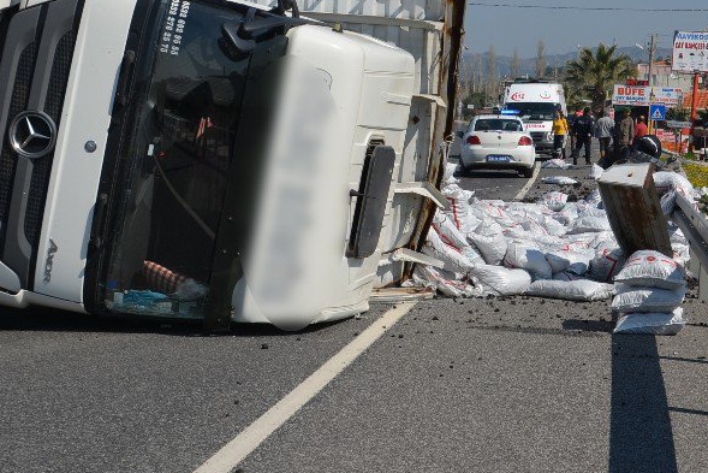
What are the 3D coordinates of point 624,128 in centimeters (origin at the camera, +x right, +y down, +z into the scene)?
(574, -229, 2620)

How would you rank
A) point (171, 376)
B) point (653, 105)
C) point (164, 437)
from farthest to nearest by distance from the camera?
point (653, 105) > point (171, 376) > point (164, 437)

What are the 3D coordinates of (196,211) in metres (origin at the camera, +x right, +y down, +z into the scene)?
(-0.96, -0.16, 7.68)

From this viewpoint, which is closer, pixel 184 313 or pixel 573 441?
pixel 573 441

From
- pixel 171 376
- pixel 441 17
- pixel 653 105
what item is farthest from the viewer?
pixel 653 105

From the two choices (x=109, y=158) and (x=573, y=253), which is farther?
(x=573, y=253)

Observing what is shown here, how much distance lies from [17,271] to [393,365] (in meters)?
2.33

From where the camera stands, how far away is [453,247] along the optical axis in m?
11.4

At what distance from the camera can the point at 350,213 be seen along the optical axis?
8.20 m

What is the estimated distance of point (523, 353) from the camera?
817cm

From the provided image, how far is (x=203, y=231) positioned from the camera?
25.3 ft

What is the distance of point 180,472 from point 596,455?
185cm

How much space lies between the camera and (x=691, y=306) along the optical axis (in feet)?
34.0

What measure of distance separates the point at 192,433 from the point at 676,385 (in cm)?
294

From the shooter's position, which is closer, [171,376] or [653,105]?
[171,376]

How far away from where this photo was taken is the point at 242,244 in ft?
25.3

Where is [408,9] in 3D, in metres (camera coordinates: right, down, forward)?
(0.48, -2.00, 10.91)

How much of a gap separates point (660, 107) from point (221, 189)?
45133mm

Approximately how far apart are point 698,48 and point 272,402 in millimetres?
61540

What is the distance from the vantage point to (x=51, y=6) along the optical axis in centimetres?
754

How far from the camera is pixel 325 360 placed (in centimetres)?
759

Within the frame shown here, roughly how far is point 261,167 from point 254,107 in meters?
0.37

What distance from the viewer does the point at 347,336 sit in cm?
848
